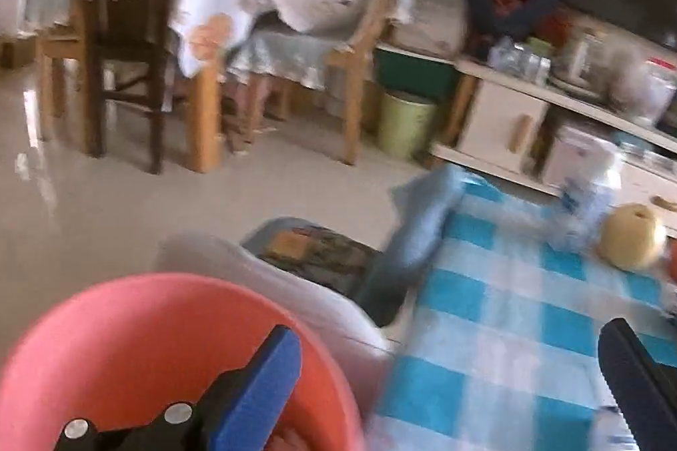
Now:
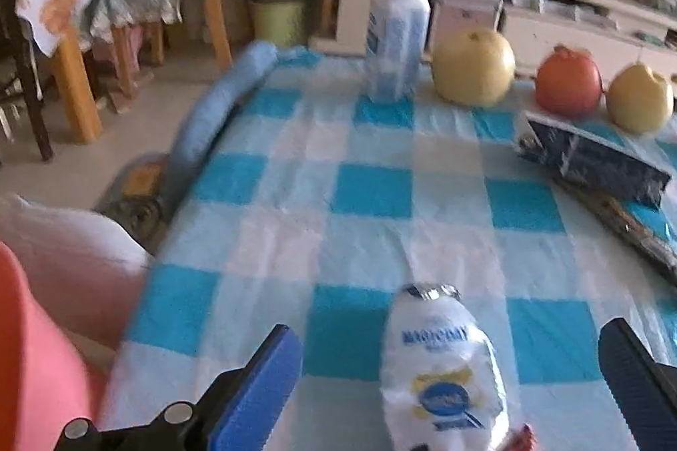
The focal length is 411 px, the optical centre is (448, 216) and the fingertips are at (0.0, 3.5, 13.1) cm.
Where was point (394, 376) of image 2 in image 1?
out of view
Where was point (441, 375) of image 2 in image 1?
out of view
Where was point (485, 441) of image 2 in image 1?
out of view
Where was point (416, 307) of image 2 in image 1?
[615, 420]
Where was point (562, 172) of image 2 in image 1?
out of view
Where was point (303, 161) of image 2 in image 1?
[513, 293]
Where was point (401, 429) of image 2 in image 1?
out of view
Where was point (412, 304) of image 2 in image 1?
[613, 418]
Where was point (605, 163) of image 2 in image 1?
out of view
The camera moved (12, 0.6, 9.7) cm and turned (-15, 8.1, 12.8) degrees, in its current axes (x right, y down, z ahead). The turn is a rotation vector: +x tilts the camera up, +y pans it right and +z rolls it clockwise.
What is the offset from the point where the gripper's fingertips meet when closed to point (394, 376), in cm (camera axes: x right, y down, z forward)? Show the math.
Match in image 1: out of view, so can't triangulate
Depth: about 17.4 cm
Right of the camera: about -2.4 cm
Down from the camera: about 7.2 cm
Offset = (right, down, depth) - fingertips = (-2.4, 7.2, 17.4) - (0.0, 3.5, 13.1) = (-2.4, 3.7, 4.3) cm
Between the fingers? no
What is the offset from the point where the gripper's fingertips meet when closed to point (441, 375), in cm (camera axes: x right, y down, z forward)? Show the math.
Match in image 1: out of view, so can't triangulate
Depth: about 17.8 cm
Right of the camera: about -0.3 cm
Down from the camera: about 7.3 cm
Offset = (right, down, depth) - fingertips = (-0.3, 7.3, 17.8) - (0.0, 3.5, 13.1) = (-0.3, 3.8, 4.7) cm
Between the fingers? no
